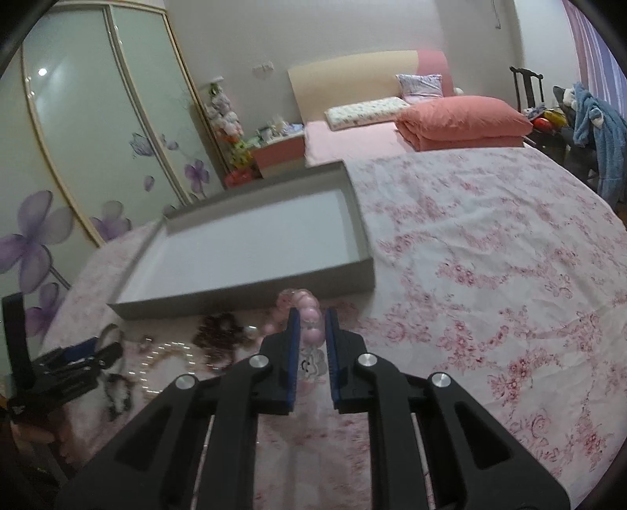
> Tell me if point <393, 115> is farther away than point <255, 250>.
yep
> I want the one farther from the camera, point <457, 188> or point <282, 412>. Reply in plain English.
Of the two, point <457, 188> and point <282, 412>, the farther is point <457, 188>.
> nearer the camera? point <167, 179> or point <421, 288>
Reply in plain English.
Of point <167, 179> and point <421, 288>, the camera is closer to point <421, 288>.
> Let me know the depth of point <480, 172>. Roughly is fine. Reply in plain English.
From the lens, point <480, 172> is about 27 cm away.
